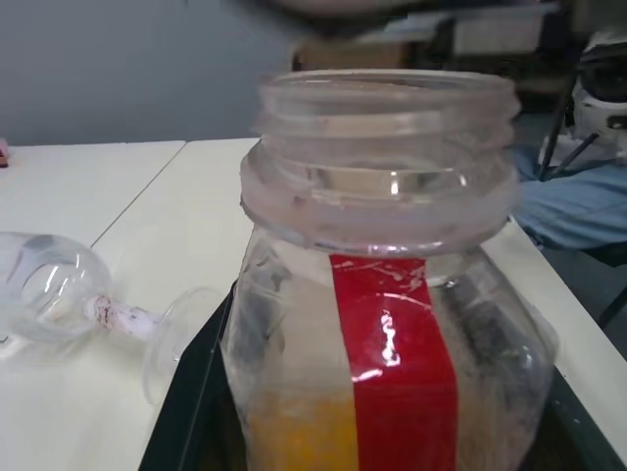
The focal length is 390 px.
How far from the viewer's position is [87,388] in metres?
0.23

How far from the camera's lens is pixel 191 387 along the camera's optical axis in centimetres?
6.3

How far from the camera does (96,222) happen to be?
40.5 centimetres

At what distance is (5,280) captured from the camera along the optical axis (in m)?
0.24

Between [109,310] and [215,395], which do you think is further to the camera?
[109,310]

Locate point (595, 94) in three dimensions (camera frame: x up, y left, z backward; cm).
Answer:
(8.9, -17.2, -23.6)

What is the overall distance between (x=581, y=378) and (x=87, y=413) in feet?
0.93

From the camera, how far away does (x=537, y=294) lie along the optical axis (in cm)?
28.5

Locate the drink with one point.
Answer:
[293,438]

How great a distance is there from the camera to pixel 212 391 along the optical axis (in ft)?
0.20

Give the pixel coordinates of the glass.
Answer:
[58, 294]

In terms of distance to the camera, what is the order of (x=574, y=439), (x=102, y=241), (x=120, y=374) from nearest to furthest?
(x=574, y=439) < (x=120, y=374) < (x=102, y=241)

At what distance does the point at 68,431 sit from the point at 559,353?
28.9 cm

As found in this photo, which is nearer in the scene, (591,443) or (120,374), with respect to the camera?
(591,443)

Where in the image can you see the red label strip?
(397, 364)

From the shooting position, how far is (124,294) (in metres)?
0.29

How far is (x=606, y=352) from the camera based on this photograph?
0.782 feet

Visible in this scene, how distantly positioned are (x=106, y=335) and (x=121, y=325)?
0.107ft

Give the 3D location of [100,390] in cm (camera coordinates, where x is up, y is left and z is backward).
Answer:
(-8.9, 12.6, -22.5)

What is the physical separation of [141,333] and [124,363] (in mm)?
22
